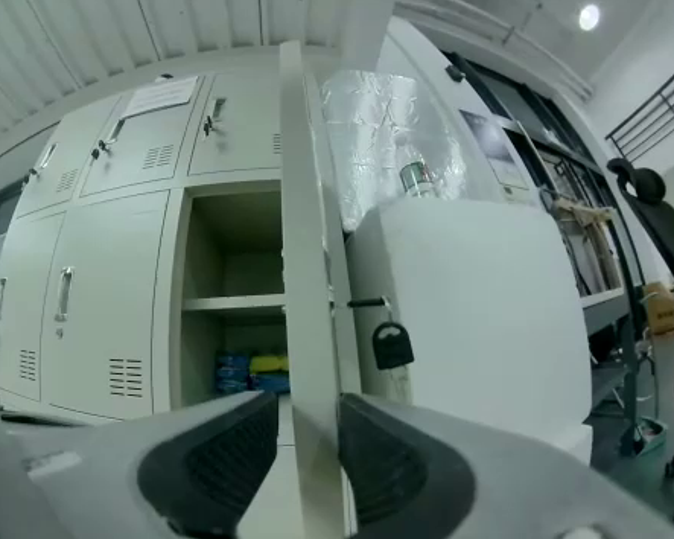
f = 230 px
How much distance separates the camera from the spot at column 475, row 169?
1186 millimeters.
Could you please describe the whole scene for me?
A gripper with dark finger pads is positioned around the edge of an open door on a bank of pale metal lockers. The open compartment has a shelf with some blue and yellow items below it, and a key with a black head sticks out from the door. To the right are a large white object, a clear bottle with a green label, some shiny silvery wrapping and a workshop-like area.
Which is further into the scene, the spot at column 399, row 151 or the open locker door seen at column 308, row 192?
The spot at column 399, row 151.
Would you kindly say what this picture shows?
It shows a gripper at the edge of an open locker door in a room with pale metal lockers and a white object beside them.
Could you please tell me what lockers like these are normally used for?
They are normally used for storing belongings securely.
